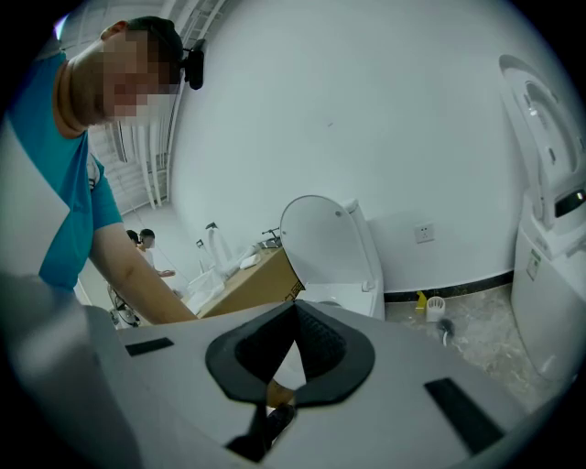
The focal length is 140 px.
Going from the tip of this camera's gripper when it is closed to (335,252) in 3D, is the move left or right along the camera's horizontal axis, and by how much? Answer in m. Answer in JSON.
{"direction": "right", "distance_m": 0.160}

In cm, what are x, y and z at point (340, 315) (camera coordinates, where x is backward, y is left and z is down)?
(-8.2, -3.0, 5.5)

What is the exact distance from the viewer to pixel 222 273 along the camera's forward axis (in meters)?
0.69

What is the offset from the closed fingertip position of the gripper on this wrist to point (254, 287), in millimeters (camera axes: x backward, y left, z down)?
(-418, 158, 164)

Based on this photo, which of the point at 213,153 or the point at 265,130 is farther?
the point at 213,153

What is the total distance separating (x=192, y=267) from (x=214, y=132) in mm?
3110

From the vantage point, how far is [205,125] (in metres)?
0.92

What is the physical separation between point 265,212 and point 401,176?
0.83 m

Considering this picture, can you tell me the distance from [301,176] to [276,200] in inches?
9.80

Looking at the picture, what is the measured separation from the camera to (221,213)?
4.566ft

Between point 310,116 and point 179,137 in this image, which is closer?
point 310,116

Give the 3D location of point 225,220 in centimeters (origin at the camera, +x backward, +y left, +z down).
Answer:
(-139.1, 74.4, -13.8)

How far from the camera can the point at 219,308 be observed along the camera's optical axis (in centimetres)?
41.4

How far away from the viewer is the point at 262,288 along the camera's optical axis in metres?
0.55

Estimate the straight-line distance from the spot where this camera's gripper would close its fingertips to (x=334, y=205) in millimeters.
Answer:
393

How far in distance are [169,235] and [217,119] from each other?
126.31 inches

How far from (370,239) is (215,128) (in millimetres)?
1349

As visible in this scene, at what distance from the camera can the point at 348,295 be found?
1.599ft

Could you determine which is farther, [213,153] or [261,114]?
[213,153]

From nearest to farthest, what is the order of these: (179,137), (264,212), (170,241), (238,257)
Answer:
1. (238,257)
2. (264,212)
3. (179,137)
4. (170,241)

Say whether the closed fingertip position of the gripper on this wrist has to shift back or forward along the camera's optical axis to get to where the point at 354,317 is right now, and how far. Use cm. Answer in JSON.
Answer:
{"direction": "back", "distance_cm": 2.8}

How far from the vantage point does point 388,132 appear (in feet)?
1.31

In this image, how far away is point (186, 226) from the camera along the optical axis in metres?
2.59

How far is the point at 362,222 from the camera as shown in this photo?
485 mm

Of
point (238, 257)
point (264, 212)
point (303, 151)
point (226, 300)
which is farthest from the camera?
point (264, 212)

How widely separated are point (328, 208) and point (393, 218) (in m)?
0.33

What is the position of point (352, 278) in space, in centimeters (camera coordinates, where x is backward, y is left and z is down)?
(-50.4, -22.6, 17.9)
